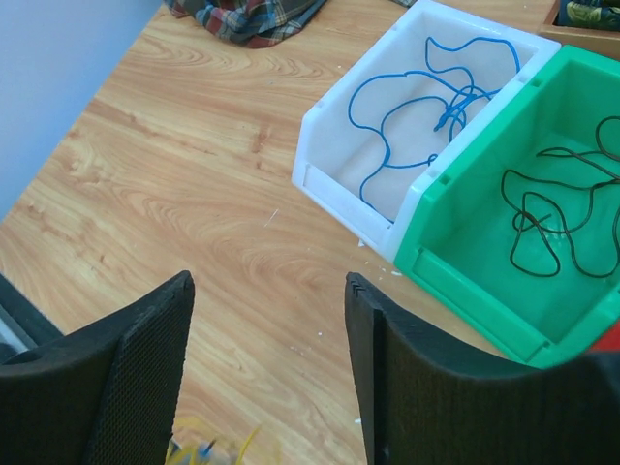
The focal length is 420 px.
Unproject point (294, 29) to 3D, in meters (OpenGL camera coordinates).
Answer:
(-0.018, 0.241, -0.492)

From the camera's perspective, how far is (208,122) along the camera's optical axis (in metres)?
0.488

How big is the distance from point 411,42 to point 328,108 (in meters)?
0.094

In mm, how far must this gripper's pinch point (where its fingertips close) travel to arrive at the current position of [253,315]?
228

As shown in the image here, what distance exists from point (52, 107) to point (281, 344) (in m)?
0.516

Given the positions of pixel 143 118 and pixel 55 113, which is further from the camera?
pixel 55 113

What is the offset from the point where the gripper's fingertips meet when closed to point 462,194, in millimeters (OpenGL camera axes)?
(119, 45, -143)

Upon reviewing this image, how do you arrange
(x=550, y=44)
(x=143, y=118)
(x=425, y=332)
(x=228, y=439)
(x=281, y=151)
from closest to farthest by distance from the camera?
(x=425, y=332), (x=550, y=44), (x=228, y=439), (x=281, y=151), (x=143, y=118)

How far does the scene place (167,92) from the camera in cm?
53.8

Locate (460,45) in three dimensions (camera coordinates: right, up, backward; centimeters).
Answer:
(12.0, 15.0, -33.8)

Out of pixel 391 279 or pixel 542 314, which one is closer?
pixel 542 314

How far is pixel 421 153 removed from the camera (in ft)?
1.226

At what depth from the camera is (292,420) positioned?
0.320 metres

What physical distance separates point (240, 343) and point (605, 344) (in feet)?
0.843

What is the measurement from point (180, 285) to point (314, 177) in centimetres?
23.9

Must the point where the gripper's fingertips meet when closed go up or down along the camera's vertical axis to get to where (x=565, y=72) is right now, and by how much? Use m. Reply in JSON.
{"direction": "up", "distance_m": 0.125}

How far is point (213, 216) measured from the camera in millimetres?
428

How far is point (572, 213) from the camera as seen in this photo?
310mm

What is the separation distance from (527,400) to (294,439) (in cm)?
30.5

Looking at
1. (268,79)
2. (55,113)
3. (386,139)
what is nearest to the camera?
(386,139)

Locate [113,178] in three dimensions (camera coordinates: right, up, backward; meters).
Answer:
(-0.245, 0.067, -0.505)

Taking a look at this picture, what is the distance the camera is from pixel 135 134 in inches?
20.72

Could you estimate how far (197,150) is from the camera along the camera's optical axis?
0.475 meters

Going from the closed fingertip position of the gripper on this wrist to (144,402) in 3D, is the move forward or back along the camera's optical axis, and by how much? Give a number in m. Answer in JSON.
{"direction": "back", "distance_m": 0.054}

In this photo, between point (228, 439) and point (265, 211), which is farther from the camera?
point (265, 211)

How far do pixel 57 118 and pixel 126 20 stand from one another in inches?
7.42

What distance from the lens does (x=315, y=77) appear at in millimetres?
458
